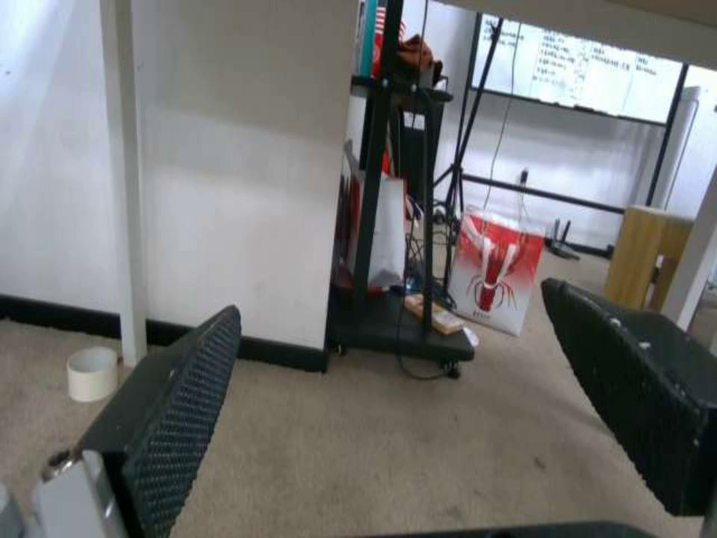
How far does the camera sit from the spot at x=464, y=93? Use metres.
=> approx. 2.590 metres
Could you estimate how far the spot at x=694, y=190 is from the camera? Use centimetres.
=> approx. 271.7 centimetres
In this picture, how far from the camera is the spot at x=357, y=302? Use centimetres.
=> approx. 101.5 centimetres
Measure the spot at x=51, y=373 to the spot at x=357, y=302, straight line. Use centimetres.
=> approx. 70.4 centimetres
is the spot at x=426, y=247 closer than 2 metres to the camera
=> yes
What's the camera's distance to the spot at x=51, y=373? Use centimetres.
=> approx. 76.6 centimetres
